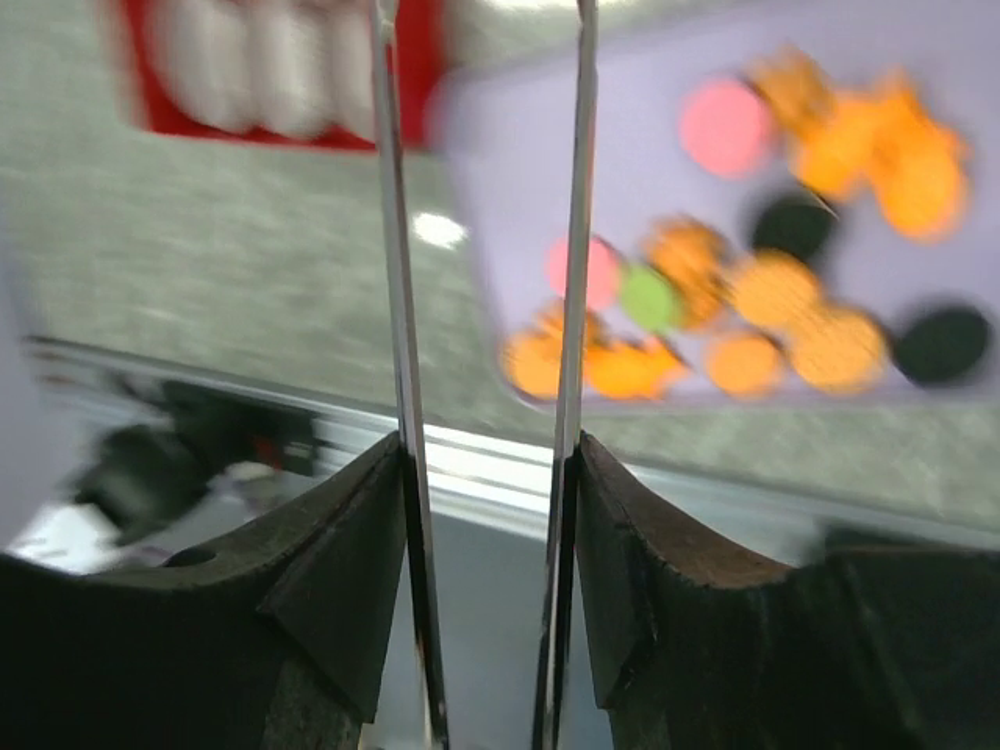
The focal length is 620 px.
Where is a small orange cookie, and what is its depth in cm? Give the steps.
Pixel: (744, 366)
Edge pixels: (707, 364), (783, 364)
Apparent span = 783 - 707 = 76 px
True span ~ 4.3 cm
Distance from the camera = focal length * true span / apparent span = 620 * 4.3 / 76 = 35.1 cm
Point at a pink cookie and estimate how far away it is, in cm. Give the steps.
Pixel: (727, 125)
Edge pixels: (692, 94), (762, 164)
Apparent span = sqrt((762 - 692)**2 + (164 - 94)**2) = 99 px
True span ~ 5.1 cm
Distance from the camera = focal length * true span / apparent span = 620 * 5.1 / 99 = 31.9 cm
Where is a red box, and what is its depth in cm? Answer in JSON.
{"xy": [417, 22], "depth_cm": 33.9}
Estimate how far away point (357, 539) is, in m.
0.10
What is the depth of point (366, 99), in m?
0.39
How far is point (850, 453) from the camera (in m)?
0.38
